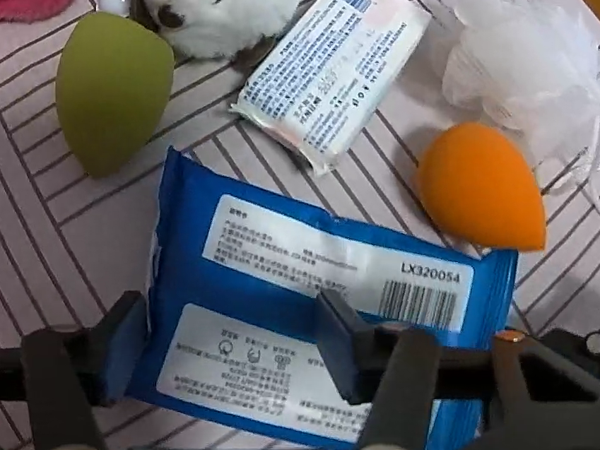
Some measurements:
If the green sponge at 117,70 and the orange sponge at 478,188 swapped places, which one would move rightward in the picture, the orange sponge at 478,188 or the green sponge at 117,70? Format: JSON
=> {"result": "the green sponge"}
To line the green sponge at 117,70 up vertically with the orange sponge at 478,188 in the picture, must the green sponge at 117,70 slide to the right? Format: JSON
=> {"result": "yes"}
